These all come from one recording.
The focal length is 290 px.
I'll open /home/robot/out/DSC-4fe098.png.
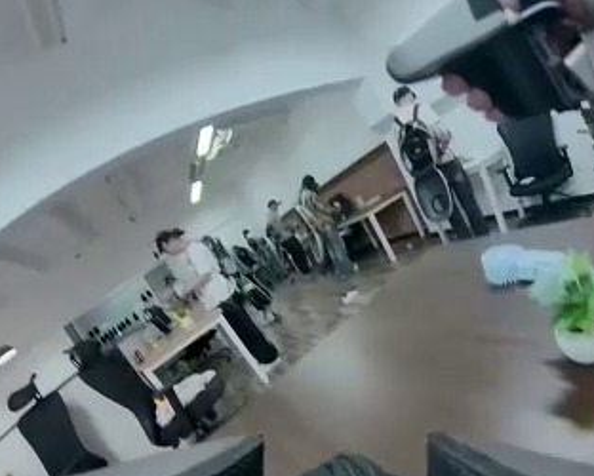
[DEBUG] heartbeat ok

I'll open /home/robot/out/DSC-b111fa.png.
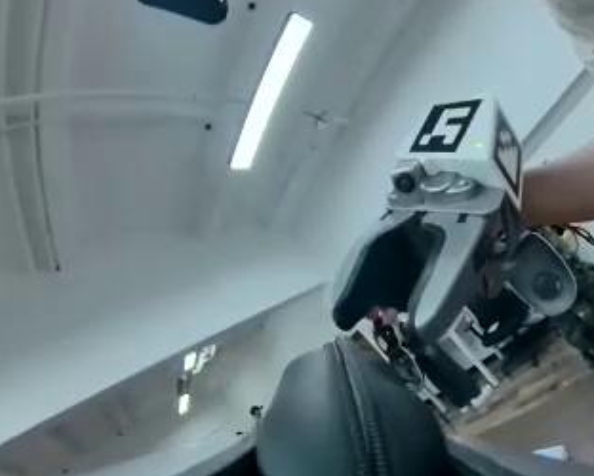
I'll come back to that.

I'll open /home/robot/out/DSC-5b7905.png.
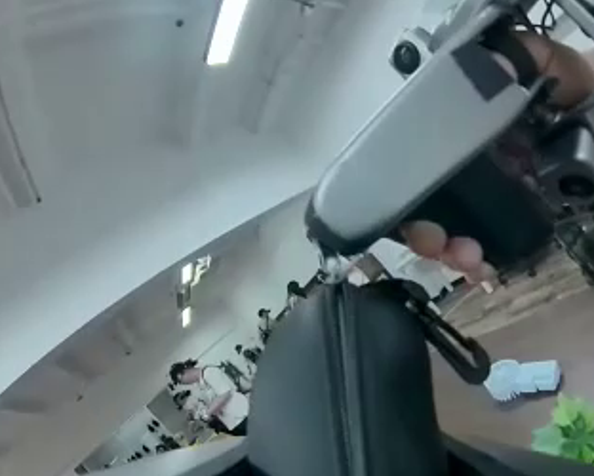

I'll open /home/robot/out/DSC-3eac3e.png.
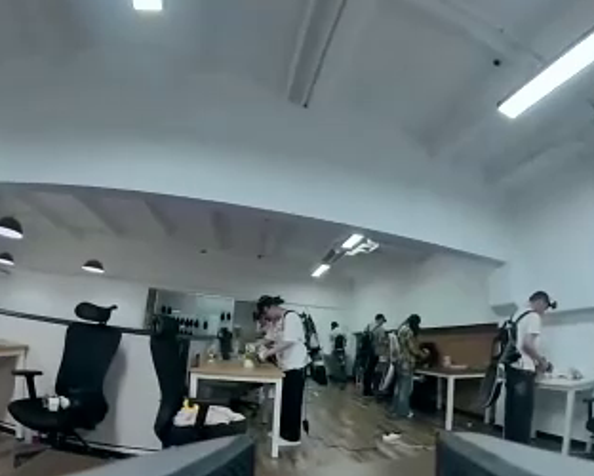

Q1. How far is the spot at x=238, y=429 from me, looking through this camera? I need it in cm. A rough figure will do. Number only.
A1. 164

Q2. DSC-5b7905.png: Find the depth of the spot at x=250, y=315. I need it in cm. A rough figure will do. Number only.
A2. 547

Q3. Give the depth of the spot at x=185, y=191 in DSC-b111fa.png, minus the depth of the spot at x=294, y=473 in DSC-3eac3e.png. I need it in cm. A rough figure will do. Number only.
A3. 249

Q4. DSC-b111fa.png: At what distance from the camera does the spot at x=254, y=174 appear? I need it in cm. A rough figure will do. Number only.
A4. 325

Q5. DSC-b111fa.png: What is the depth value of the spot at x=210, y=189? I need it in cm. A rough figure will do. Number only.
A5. 301

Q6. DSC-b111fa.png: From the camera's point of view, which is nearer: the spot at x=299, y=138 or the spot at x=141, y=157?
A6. spot at x=141, y=157

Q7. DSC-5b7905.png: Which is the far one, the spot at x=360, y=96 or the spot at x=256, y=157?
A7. spot at x=256, y=157

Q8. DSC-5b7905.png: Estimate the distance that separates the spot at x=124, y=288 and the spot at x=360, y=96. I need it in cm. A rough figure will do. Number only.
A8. 280

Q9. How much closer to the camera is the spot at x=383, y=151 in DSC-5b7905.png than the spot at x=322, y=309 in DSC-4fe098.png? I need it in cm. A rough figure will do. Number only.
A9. 332

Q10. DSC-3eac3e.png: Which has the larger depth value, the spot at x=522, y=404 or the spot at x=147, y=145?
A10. spot at x=147, y=145

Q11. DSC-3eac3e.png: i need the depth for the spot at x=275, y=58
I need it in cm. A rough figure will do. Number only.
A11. 267

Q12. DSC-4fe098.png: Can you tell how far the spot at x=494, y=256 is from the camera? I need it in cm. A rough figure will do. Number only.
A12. 41

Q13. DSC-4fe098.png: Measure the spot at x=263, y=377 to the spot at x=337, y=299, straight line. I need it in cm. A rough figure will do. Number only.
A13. 141

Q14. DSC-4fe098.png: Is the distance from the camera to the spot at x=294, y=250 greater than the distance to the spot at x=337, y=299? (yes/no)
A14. Yes

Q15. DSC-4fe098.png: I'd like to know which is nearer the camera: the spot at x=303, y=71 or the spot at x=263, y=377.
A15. spot at x=263, y=377

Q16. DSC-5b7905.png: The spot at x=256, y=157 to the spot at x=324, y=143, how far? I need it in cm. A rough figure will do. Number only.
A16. 81

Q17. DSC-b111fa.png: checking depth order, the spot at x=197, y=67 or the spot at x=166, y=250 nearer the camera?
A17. spot at x=197, y=67

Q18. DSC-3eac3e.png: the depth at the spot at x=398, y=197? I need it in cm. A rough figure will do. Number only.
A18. 286

